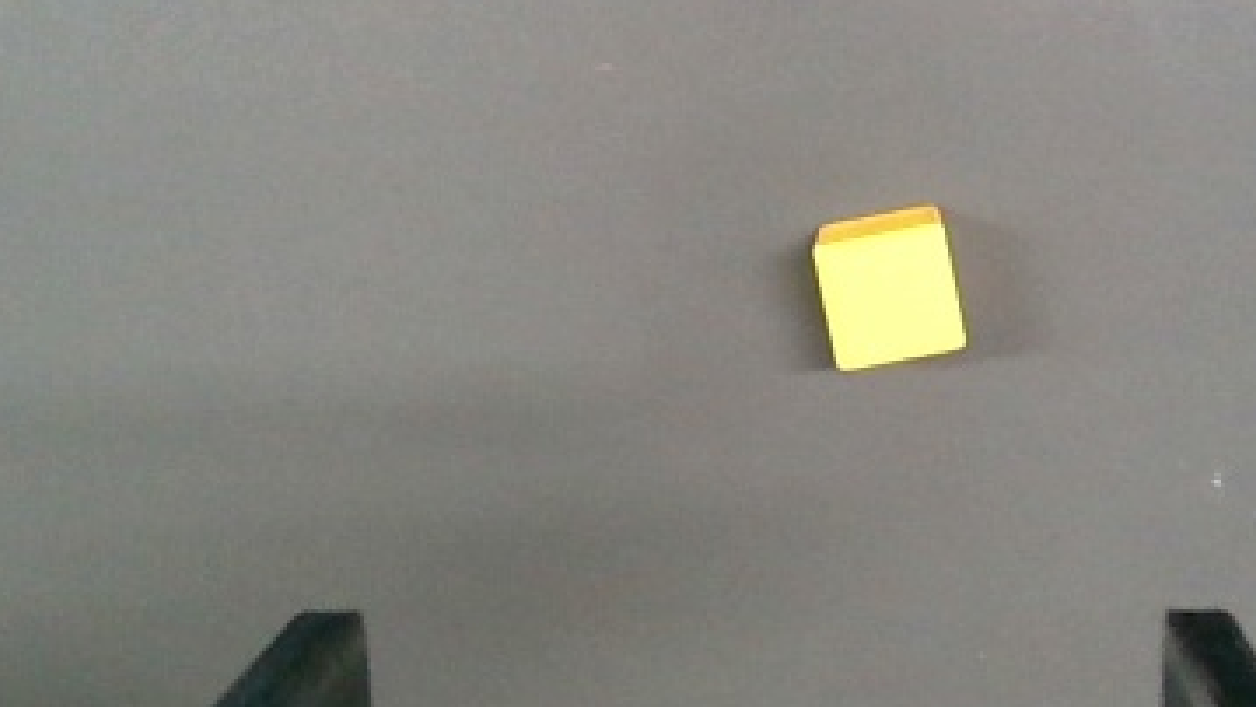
The real-world width of the block near x=890, y=292 is close to 5.5 centimetres.
